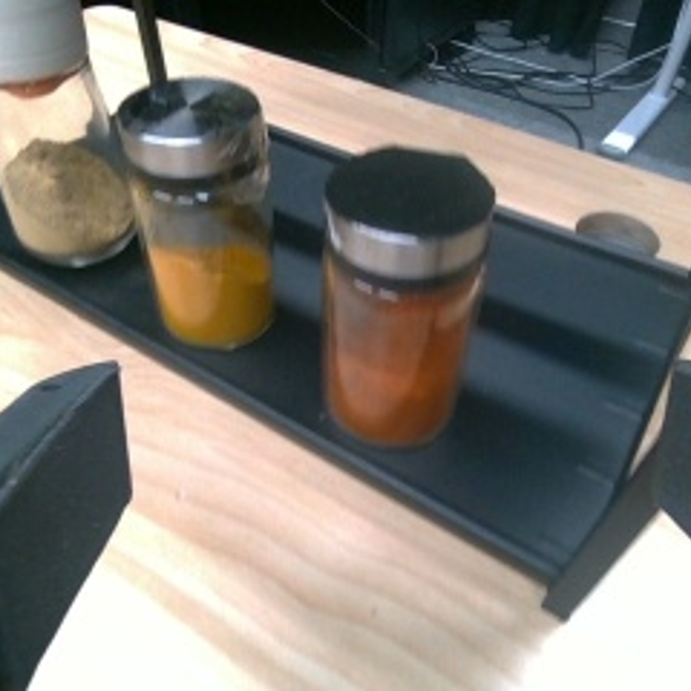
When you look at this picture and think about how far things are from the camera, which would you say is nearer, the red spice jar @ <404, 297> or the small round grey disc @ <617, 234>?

It's the red spice jar.

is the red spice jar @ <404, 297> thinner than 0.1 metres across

yes

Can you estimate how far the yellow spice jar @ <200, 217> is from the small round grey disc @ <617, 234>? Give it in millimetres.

259 millimetres or so.

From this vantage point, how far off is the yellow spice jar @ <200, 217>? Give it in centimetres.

The depth is 23.9 centimetres.

